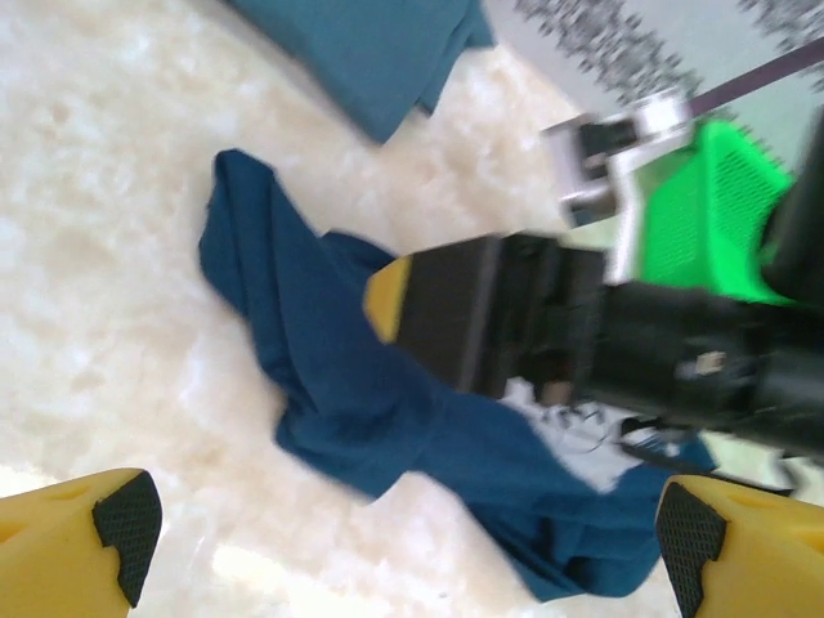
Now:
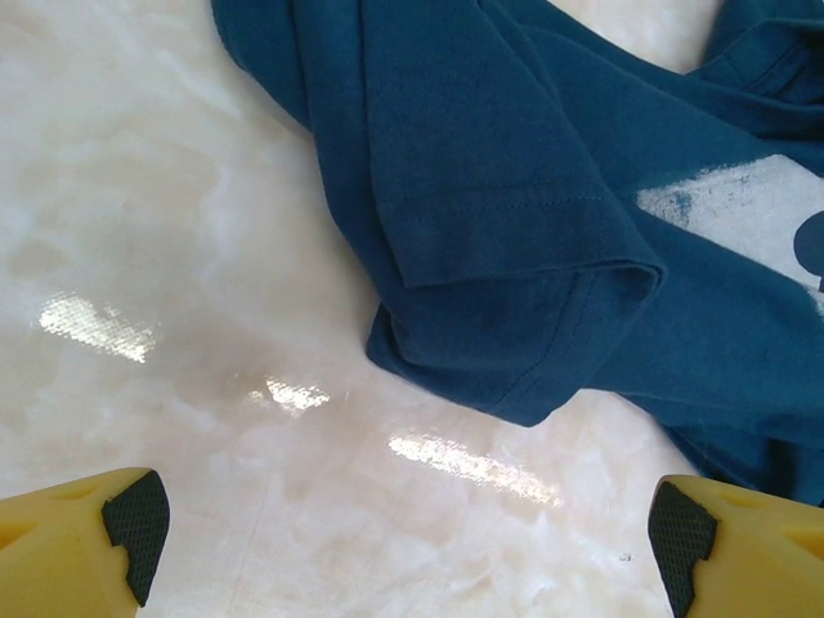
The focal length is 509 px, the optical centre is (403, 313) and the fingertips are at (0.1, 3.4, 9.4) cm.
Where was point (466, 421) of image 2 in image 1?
[334, 491]
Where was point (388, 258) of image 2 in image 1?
[291, 386]
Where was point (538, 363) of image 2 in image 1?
[375, 452]
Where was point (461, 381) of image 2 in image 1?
[328, 461]
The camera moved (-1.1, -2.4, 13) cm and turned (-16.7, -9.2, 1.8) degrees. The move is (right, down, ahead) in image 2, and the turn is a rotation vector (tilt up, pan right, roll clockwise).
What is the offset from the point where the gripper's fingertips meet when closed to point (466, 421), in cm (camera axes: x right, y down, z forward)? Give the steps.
In image 1: (334, 491)
Lens distortion: small
Without the rotation = (334, 491) rotated by (16.7, 9.2, -1.8) degrees = (421, 336)
Parallax in y = 336 - 421 = -85 px
Pixels from centre = 336 - 313 = 23 px
Depth = (focal length * move down - pixels from centre * move ahead) / parallax = (509 * (-2.4) - 23 * 13) / (-85) = (-1221.6 - 299) / (-85) = -1520.6 / (-85) = 17.9 cm
Right of the camera = (x - centre x) * depth / focal length = (466 - 403) * 17.9 / 509 = 2.2 cm
Down from the camera = (y - centre y) * depth / focal length = (421 - 313) * 17.9 / 509 = 3.8 cm
From the fingertips = (right, down, depth) - fingertips = (2.2, 3.8, 17.9) - (0.1, 3.4, 9.4) = (2.1, 0.4, 8.5) cm
Between the fingers? no
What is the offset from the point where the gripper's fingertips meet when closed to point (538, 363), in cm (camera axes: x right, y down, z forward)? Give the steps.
In image 1: (375, 452)
Lens distortion: small
Without the rotation = (375, 452) rotated by (16.7, 9.2, -1.8) degrees = (459, 300)
Parallax in x = 459 - 538 = -79 px
Pixels from centre = 459 - 403 = 56 px
Depth = (focal length * move right - pixels from centre * move ahead) / parallax = (509 * (-1.1) - 56 * 13) / (-79) = (-559.9 - 728) / (-79) = -1287.9 / (-79) = 16.3 cm
Right of the camera = (x - centre x) * depth / focal length = (538 - 403) * 16.3 / 509 = 4.3 cm
Down from the camera = (y - centre y) * depth / focal length = (363 - 313) * 16.3 / 509 = 1.6 cm
From the fingertips = (right, down, depth) - fingertips = (4.3, 1.6, 16.3) - (0.1, 3.4, 9.4) = (4.2, -1.8, 6.9) cm
Between the fingers? no
